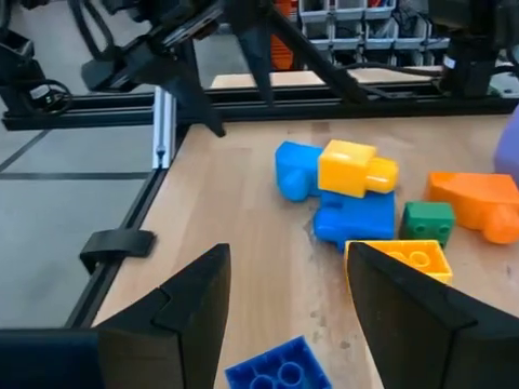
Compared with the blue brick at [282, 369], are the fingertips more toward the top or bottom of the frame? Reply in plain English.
The fingertips are closer to the top edge than the blue brick at [282, 369].
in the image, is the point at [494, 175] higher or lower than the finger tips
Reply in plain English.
In the image, the point at [494, 175] appears higher than the finger tips.
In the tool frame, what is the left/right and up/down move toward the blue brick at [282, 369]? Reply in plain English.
Aligning the claw with the blue brick at [282, 369] in the gripper frame takes 0.4 cm to the right and 9.5 cm down.
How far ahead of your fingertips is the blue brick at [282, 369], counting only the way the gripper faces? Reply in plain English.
The gripper's remaining advance to be level with the blue brick at [282, 369] is 4.5 cm.
